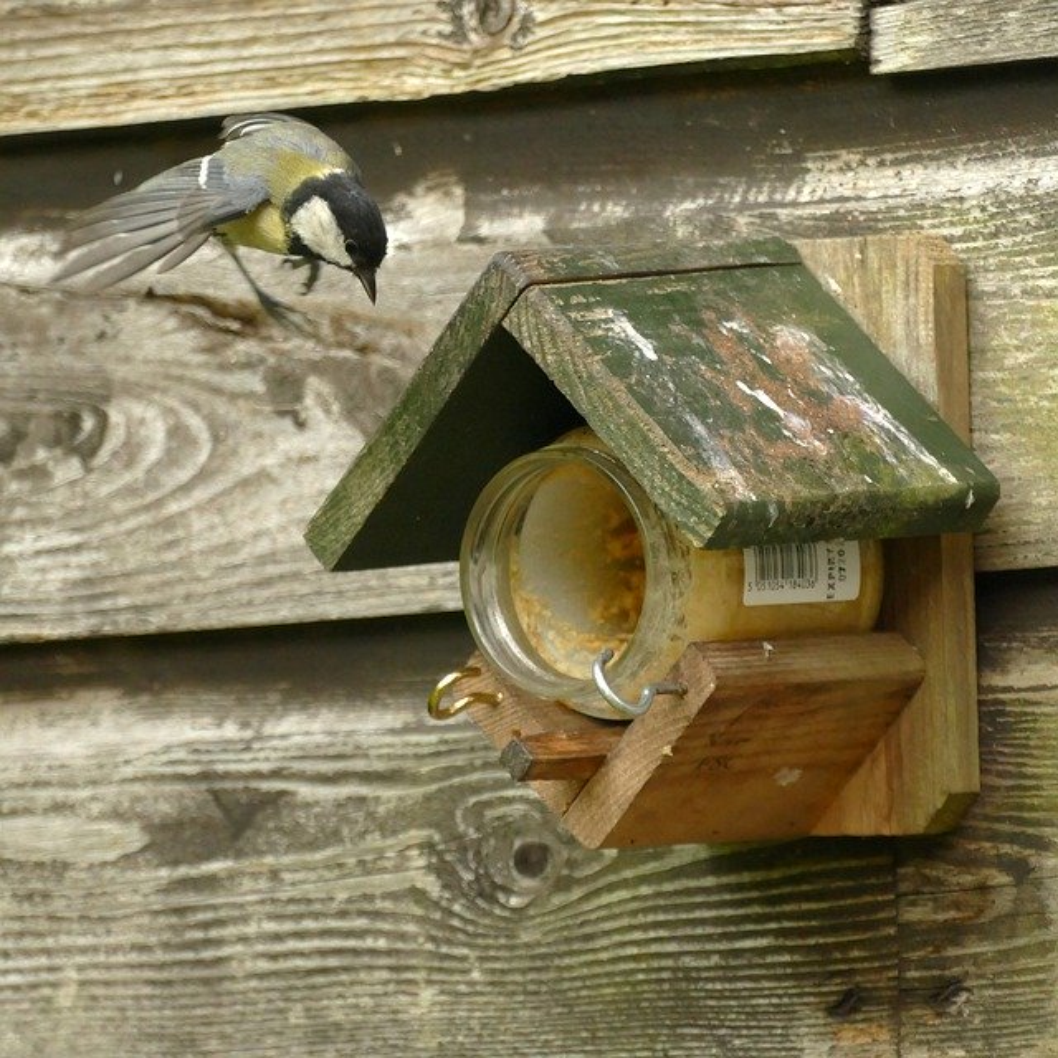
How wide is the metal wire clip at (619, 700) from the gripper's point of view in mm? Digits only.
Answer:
19
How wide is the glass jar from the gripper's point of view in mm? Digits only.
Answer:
84
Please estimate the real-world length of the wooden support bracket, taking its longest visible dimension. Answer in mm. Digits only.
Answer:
132
